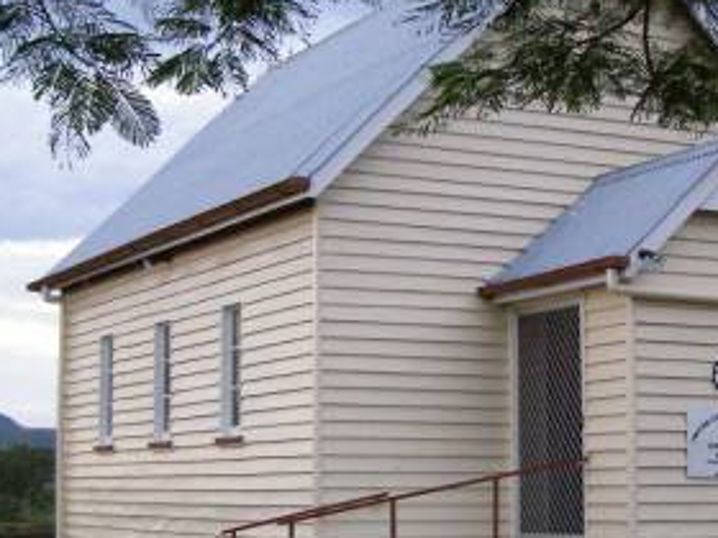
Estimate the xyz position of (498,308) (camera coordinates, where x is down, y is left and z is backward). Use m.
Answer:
(0.39, -1.38, -17.61)

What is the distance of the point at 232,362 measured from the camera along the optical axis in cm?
1900

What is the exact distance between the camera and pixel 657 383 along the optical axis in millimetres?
15699

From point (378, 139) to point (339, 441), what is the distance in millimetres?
2899

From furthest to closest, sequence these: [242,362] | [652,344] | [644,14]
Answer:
[242,362], [652,344], [644,14]

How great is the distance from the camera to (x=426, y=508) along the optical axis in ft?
56.0

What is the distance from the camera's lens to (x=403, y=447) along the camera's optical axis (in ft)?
56.1

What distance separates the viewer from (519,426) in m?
17.5

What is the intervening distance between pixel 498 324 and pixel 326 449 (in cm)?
223

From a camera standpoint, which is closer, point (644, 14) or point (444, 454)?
point (644, 14)

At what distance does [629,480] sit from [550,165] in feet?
12.9

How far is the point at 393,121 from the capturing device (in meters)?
16.9

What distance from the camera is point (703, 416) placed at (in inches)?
625

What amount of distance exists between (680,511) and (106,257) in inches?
337

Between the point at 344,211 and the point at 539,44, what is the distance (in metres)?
8.95

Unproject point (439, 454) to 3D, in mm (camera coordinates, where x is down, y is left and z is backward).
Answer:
(1803, -783, -17299)

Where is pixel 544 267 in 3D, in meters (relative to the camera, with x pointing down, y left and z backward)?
(-0.01, -1.74, -16.74)

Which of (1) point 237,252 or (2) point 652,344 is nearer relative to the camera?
(2) point 652,344

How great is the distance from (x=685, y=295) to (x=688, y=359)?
0.60 meters

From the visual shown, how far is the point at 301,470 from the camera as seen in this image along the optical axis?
1688 centimetres

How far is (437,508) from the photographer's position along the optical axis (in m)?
17.1

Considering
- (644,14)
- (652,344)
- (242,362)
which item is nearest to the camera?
(644,14)
